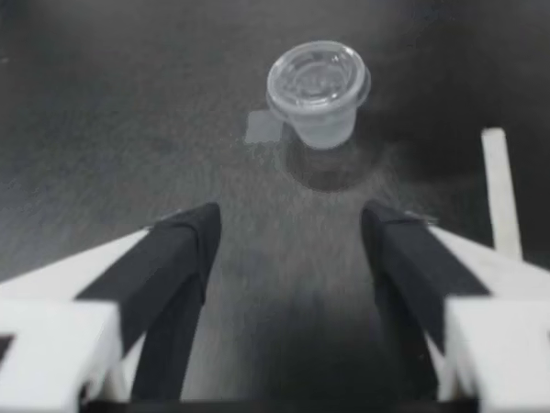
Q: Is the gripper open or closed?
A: It is open.
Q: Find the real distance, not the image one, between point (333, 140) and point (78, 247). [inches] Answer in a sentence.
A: The distance of point (333, 140) from point (78, 247) is about 4.9 inches.
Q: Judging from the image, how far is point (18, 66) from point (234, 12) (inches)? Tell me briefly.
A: Straight-line distance, point (18, 66) to point (234, 12): 5.4 inches.
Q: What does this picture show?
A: Two black and white gripper fingers reach over a dark surface that holds a small clear lidded cup, with a pale square patch beside it and a white strip to the right.
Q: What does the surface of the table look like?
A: It is dark, with a faint speckled texture and some soft reflections.
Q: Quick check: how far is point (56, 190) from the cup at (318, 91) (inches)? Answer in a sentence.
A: Going straight from point (56, 190) to the cup at (318, 91) covers 5.5 inches.
